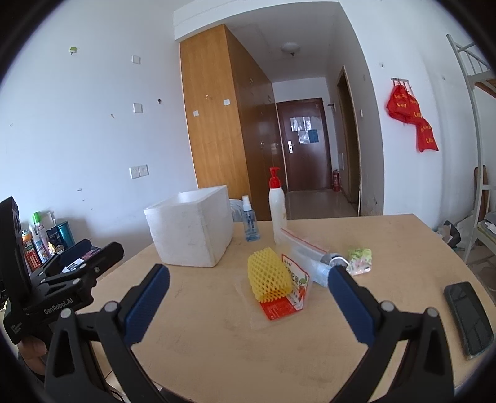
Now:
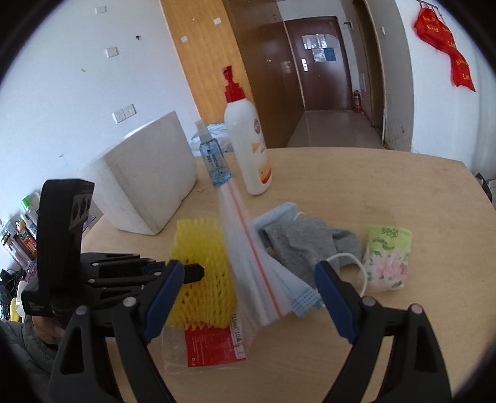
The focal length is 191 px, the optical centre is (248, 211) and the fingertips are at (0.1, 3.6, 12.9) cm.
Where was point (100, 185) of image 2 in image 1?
[176, 224]
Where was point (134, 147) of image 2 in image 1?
[212, 202]
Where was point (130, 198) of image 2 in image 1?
[205, 236]
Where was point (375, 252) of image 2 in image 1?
[353, 258]
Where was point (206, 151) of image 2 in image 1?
[248, 216]
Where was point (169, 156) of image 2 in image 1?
[223, 215]
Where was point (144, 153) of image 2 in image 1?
[215, 208]
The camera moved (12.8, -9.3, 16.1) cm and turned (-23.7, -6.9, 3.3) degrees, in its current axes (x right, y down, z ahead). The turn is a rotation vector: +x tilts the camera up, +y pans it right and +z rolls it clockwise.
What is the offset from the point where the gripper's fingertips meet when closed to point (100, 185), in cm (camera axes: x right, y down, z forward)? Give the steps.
In image 1: (176, 224)
Lens distortion: too large to triangulate
Depth: about 23.1 cm
Right of the camera: about -23.2 cm
Down from the camera: about -4.0 cm
Offset = (right, down, depth) - fingertips = (-23.2, -4.0, 23.1) - (0.1, 3.6, 12.9) = (-23.3, -7.6, 10.2) cm
Between the fingers? no
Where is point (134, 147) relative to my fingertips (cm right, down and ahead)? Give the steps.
In image 1: (212, 202)
Lens distortion: too large to triangulate
Depth: about 23.4 cm
Right of the camera: about -16.9 cm
Down from the camera: about -9.5 cm
Offset = (right, down, depth) - fingertips = (-16.9, -9.5, 23.4) - (0.1, 3.6, 12.9) = (-17.0, -13.1, 10.5) cm
Between the fingers? no
